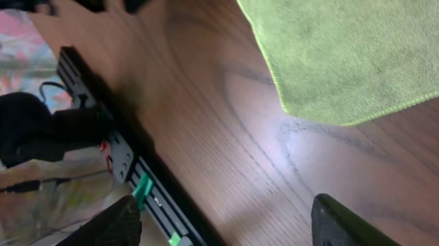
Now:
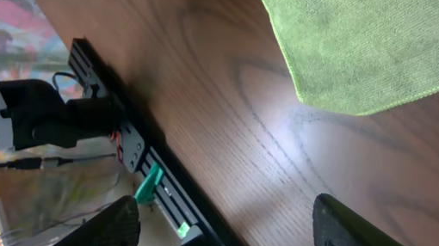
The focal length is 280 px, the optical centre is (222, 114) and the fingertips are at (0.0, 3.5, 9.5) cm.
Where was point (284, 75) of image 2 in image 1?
[268, 84]
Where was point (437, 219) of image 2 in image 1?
[425, 231]
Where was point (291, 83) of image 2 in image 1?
[276, 93]
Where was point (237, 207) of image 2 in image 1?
[226, 218]
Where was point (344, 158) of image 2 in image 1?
[331, 168]
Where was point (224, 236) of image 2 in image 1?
out of view
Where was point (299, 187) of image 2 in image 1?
[287, 197]
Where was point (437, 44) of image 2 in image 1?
[419, 54]
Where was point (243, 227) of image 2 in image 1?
[233, 238]
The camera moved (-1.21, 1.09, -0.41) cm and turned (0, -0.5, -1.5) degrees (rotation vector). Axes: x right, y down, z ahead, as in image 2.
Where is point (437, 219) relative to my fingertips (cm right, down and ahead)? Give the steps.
Same point in image 1: (425, 231)
Lens distortion: small
With the camera's turn undone = (425, 231) rotated by (0, 0.5, 1.5) degrees = (426, 237)
Parallax in y = 237 - 219 = 18 px
Pixels from centre = 237 - 114 = 123 px
Depth = (focal length * move down - pixels from centre * move ahead) / parallax = (280 * 1.09 - 123 * (-0.41)) / 18 = (305.2 - (-50.43)) / 18 = 355.63 / 18 = 19.8 cm
Right of the camera: about 15.5 cm
Down from the camera: about 7.5 cm
Offset = (right, down, depth) - fingertips = (15.5, 7.5, 19.8) - (0.0, 3.5, 9.5) = (15.5, 4.0, 10.3) cm
Between the fingers? no
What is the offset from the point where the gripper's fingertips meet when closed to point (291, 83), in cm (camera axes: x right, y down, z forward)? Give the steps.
Same point in image 1: (276, 93)
Lens distortion: small
With the camera's turn undone = (276, 93) rotated by (0, 0.5, 1.5) degrees = (279, 94)
Parallax in x = 279 - 291 = -12 px
Pixels from centre = 279 - 222 = 57 px
Depth = (focal length * move right - pixels from centre * move ahead) / parallax = (280 * (-1.21) - 57 * (-0.41)) / (-12) = (-338.8 - (-23.37)) / (-12) = -315.43 / (-12) = 26.3 cm
Right of the camera = (x - centre x) * depth / focal length = (291 - 222) * 26.3 / 280 = 6.5 cm
Down from the camera = (y - centre y) * depth / focal length = (83 - 114) * 26.3 / 280 = -2.9 cm
Offset = (right, down, depth) - fingertips = (6.5, -2.9, 26.3) - (0.0, 3.5, 9.5) = (6.5, -6.4, 16.8) cm
Between the fingers? no
